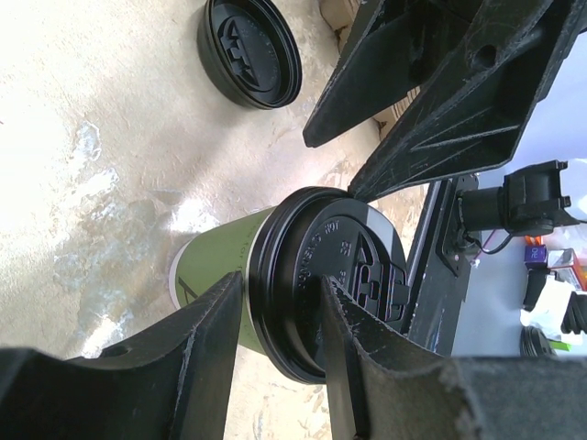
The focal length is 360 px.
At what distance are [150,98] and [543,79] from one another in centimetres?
20.9

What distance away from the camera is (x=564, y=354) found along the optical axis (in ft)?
2.733

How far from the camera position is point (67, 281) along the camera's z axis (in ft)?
0.604

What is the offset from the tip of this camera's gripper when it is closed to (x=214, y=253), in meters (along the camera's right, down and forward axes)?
(-0.035, -0.009, 0.034)

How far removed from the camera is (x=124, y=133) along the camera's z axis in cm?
21.1

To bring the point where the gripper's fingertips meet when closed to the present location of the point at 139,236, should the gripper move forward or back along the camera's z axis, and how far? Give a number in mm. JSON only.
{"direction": "forward", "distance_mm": 64}

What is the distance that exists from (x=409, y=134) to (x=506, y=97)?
0.047m

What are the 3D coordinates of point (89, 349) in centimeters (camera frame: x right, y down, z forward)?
(-11.2, 6.8, 18.8)

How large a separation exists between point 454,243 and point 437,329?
0.128 meters

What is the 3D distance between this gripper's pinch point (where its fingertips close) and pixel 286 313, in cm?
1.6

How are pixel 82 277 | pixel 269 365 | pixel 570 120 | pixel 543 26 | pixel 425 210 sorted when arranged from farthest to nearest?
pixel 570 120 > pixel 425 210 > pixel 269 365 > pixel 82 277 > pixel 543 26

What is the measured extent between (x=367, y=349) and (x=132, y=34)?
23.6cm

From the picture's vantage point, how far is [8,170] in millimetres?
171

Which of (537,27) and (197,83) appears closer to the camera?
(537,27)

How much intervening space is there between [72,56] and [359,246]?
7.33 inches

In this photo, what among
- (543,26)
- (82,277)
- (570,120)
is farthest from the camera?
(570,120)

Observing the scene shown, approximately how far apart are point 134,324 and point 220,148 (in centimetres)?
13.1

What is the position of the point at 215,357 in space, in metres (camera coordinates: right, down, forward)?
(-0.023, 0.037, 0.098)

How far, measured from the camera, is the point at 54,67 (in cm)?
18.8

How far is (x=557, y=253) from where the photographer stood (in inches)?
30.65

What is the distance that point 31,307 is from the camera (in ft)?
0.566

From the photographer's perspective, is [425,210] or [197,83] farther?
[425,210]

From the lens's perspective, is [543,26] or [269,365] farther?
[269,365]

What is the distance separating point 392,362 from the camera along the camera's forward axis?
0.217 ft

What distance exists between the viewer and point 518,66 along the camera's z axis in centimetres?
13.9

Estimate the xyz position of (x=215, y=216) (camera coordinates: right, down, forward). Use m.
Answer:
(-0.059, -0.004, 0.252)

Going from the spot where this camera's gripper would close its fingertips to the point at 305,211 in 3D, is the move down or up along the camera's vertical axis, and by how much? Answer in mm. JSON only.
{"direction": "up", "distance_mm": 29}
